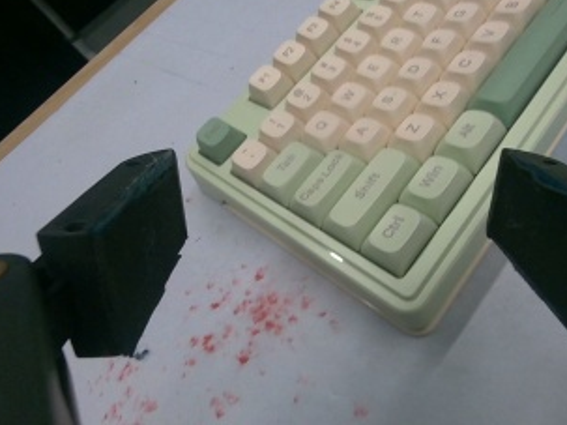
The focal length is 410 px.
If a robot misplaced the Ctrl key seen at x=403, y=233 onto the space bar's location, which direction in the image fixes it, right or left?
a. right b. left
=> b
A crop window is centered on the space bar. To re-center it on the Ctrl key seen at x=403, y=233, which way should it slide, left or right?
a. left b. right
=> a
